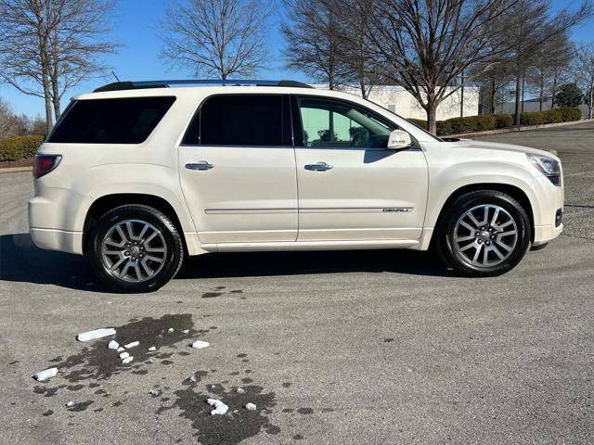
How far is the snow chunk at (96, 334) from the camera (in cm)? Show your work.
Endpoints: (76, 339), (115, 329)
Actual size ≈ 30.7 cm
Apparent size = √((115 − 76)² + (339 − 329)²) = 40 px
Focal length ≈ 510 px
Depth = focal length × actual size / apparent size = 510 × 30.7 / 40 = 391.4 cm
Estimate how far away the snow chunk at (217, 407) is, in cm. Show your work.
Endpoints: (207, 399), (227, 412)
Actual size ≈ 13.7 cm
Apparent size = √((227 − 207)² + (412 − 399)²) = 24 px
Depth = focal length × actual size / apparent size = 510 × 13.7 / 24 = 291.1 cm
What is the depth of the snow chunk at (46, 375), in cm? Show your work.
Endpoints: (34, 379), (58, 370)
Actual size ≈ 16.2 cm
Apparent size = √((58 − 34)² + (379 − 370)²) = 26 px
Depth = focal length × actual size / apparent size = 510 × 16.2 / 26 = 317.8 cm
